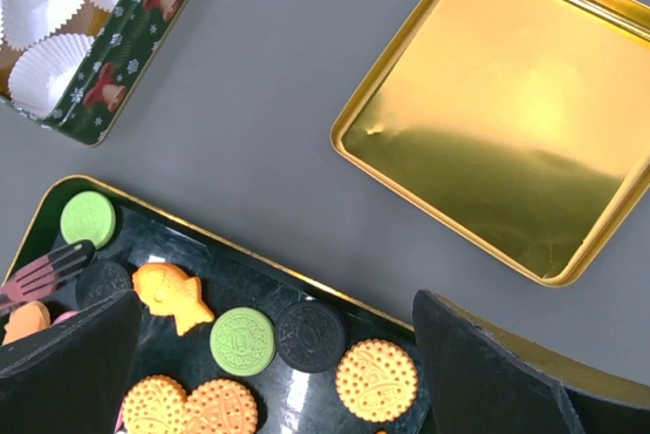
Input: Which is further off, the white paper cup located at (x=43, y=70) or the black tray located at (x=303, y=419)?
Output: the white paper cup
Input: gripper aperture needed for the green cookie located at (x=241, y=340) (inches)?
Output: approx. 1.7 inches
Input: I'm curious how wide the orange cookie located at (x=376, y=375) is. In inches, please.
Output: approx. 1.9 inches
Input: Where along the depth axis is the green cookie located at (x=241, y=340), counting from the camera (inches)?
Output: approx. 11.9 inches
